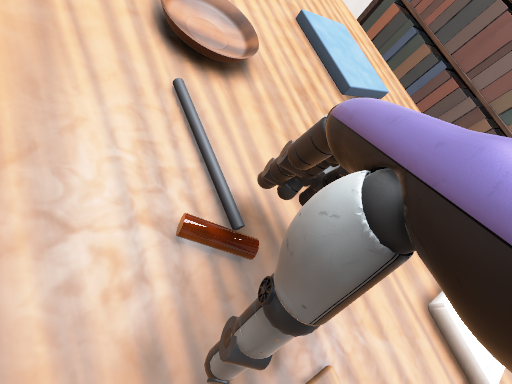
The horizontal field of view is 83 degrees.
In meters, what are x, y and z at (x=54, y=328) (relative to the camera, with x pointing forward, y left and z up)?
(0.225, 0.158, -0.107)

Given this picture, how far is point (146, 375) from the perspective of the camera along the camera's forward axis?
241 millimetres

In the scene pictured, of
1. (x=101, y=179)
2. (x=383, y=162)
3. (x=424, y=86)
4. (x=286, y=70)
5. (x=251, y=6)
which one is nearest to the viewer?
(x=383, y=162)

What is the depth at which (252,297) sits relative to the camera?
32.3 cm

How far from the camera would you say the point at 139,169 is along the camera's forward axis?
32.6 centimetres

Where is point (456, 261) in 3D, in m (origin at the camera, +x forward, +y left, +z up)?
(0.087, -0.060, -0.021)

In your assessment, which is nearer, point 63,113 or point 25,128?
point 25,128

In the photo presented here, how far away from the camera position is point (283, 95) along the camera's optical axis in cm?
55.5

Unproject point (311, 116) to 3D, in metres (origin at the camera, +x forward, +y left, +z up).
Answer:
(0.571, -0.110, 0.150)

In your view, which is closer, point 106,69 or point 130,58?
point 106,69

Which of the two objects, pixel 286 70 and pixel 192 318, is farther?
pixel 286 70

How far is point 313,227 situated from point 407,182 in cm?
4.4

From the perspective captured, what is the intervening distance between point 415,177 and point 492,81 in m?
2.389

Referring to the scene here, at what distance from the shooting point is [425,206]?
0.100 metres

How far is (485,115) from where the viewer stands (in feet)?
6.369

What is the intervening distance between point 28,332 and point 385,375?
1.282 ft

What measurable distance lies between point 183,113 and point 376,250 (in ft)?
1.130

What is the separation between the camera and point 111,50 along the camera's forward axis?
1.268 feet

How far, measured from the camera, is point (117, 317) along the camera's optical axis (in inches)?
9.82

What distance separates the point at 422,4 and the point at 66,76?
2.596m

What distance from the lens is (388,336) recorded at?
1.317 ft

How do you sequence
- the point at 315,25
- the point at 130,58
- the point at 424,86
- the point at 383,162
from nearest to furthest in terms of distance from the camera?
the point at 383,162, the point at 130,58, the point at 315,25, the point at 424,86

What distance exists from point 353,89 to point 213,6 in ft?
1.177
